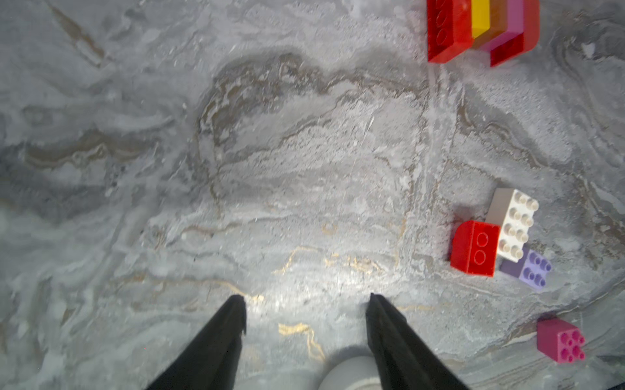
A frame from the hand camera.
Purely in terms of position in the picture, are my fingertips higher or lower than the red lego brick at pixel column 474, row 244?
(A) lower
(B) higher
(A)
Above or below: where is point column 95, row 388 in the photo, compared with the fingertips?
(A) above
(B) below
(B)
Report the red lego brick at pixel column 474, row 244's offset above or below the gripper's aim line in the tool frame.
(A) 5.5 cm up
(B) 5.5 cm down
(B)
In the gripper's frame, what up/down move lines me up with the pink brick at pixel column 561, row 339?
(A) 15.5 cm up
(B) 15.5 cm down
(B)
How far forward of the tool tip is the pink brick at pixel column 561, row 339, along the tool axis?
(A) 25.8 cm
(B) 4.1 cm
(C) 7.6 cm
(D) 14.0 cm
(C)
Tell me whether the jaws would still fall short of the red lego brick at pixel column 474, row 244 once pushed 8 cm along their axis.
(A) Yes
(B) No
(A)
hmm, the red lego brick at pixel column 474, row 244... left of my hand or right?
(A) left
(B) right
(B)
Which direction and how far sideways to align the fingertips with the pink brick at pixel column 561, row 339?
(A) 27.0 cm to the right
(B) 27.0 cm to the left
(A)
